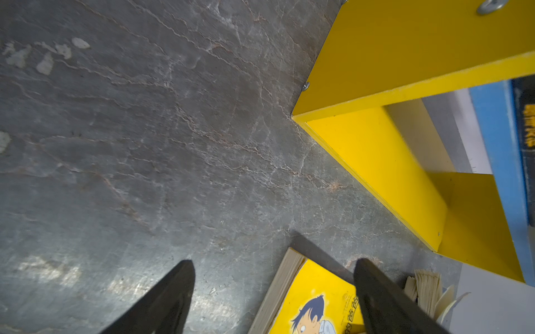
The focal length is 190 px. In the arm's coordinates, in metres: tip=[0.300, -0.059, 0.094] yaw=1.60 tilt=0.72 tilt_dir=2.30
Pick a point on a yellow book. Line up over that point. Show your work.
Yellow book: at (311, 302)
Going straight down, the gripper lands at: (214, 224)
Error right in the image ~ 0.098 m
Error up in the image ~ -0.094 m
Image right, in the arm's axes = (cos(yaw), sin(yaw)) = (cos(1.60), sin(1.60)) = (-0.029, 1.000)
Image up, in the arm's axes = (-sin(yaw), cos(yaw)) = (-1.000, -0.029)
Move = error right * image right + error up * image up = 0.098 * (-0.029, 1.000) + (-0.094) * (-1.000, -0.029) = (0.091, 0.101) m
Target = tip + move = (0.300, -0.059) + (0.091, 0.101) = (0.391, 0.042) m
Length of the move = sqrt(0.091**2 + 0.101**2) = 0.136 m
Already lined up (within 0.02 m)? 0.136 >= 0.02, so no
